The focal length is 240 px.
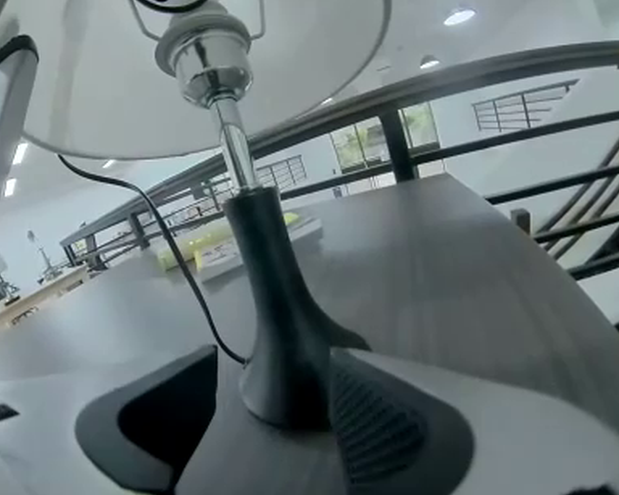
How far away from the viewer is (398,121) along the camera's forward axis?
638 millimetres

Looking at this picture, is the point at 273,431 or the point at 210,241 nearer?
the point at 273,431

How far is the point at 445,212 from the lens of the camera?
0.365 m

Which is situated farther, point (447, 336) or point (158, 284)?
point (158, 284)

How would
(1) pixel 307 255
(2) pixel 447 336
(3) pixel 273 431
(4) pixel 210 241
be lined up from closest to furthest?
(3) pixel 273 431 < (2) pixel 447 336 < (1) pixel 307 255 < (4) pixel 210 241

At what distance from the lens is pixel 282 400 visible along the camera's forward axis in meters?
0.137

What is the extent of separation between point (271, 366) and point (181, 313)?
235mm

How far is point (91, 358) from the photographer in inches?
9.73

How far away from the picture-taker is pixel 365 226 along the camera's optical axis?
0.419 metres

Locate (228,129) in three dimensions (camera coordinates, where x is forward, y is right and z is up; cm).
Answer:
(10.1, -3.7, 5.5)

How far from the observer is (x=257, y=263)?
0.134 m

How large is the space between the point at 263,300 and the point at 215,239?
1.602 feet

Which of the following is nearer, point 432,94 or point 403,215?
point 403,215

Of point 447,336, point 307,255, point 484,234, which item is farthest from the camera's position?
point 307,255

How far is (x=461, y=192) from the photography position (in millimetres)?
417

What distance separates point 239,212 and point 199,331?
0.210 m

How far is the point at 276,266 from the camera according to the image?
0.136 meters

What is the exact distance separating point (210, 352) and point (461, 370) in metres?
0.149

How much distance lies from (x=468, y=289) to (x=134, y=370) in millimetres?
338

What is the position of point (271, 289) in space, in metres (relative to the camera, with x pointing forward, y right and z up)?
(0.137, -0.021, -0.024)

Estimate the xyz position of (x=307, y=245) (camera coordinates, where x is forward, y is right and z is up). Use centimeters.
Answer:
(41.6, -0.4, 0.3)

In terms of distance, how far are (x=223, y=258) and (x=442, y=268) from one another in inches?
13.77

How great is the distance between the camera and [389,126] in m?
0.652
